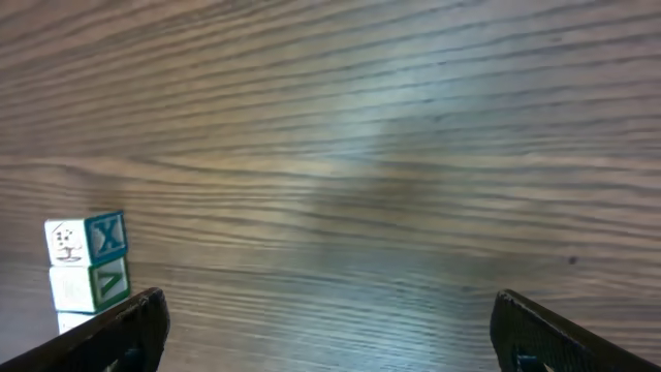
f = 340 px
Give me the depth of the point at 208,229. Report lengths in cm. Around 21.6 cm.
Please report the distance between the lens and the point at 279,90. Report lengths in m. Approximately 0.195 m.
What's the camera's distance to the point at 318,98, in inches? Around 7.5 in.
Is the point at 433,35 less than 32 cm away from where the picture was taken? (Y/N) Y.
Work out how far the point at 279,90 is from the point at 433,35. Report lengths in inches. 3.5 in
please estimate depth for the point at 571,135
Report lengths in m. Around 0.165 m.
